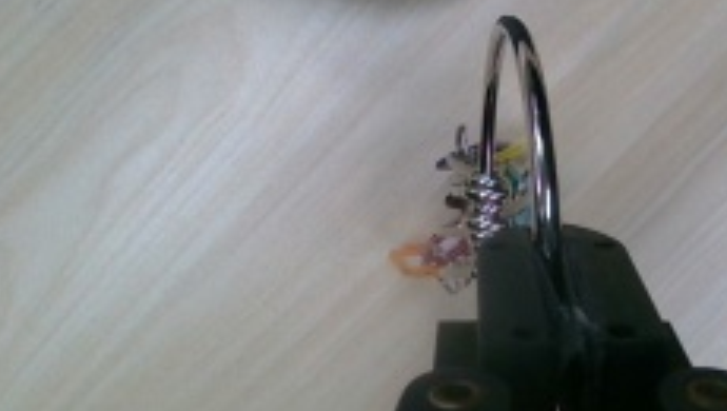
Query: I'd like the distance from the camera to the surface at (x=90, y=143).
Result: Depth: 28.0 cm.
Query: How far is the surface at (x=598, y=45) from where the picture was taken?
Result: The camera is 26.2 cm from the surface at (x=598, y=45).
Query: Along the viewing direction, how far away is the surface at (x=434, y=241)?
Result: 27.5 cm from the camera.
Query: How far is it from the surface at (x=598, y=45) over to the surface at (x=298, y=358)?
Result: 17.4 cm
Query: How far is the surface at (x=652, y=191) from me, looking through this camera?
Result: Maybe 26.7 cm.
